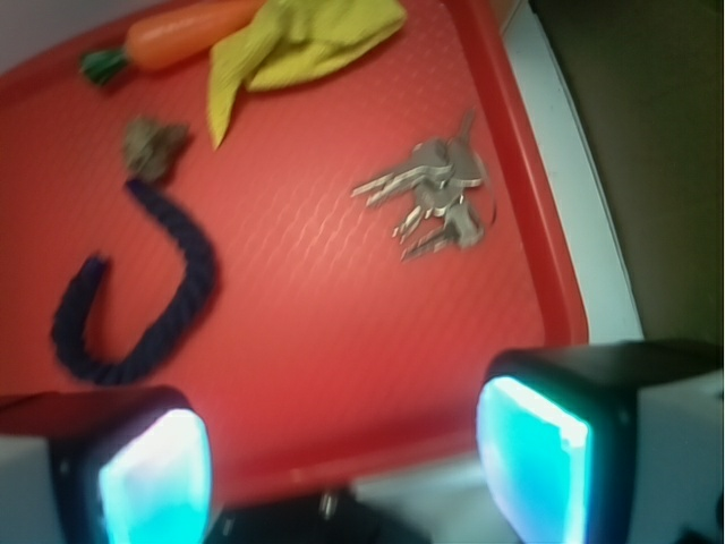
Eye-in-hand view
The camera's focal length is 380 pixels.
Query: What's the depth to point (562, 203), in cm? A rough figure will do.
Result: Approximately 22 centimetres
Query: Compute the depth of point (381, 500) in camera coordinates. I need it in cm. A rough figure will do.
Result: Approximately 21 centimetres
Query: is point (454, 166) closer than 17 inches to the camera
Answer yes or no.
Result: Yes
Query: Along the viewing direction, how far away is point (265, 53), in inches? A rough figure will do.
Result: Approximately 8 inches
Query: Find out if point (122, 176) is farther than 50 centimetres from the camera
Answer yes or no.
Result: No
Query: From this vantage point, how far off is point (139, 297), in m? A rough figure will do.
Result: Approximately 0.22 metres
